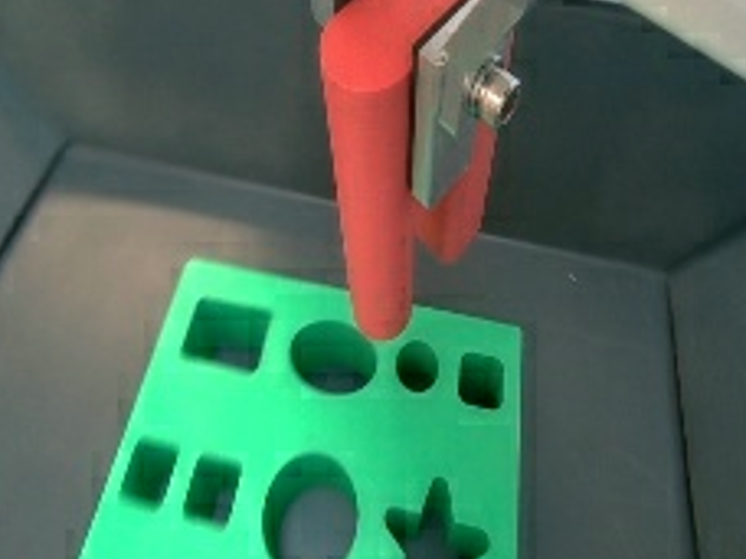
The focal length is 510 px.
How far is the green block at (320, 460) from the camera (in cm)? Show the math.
True size: about 23.0 cm
Edges: (116, 460), (518, 460)
Size in the image = 518 - 116 = 402 px
Distance from the camera = focal length * true size / size in the image = 510 * 23.0 / 402 = 29.2 cm
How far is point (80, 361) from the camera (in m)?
0.375
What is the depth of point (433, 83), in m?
0.110
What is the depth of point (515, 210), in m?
0.403
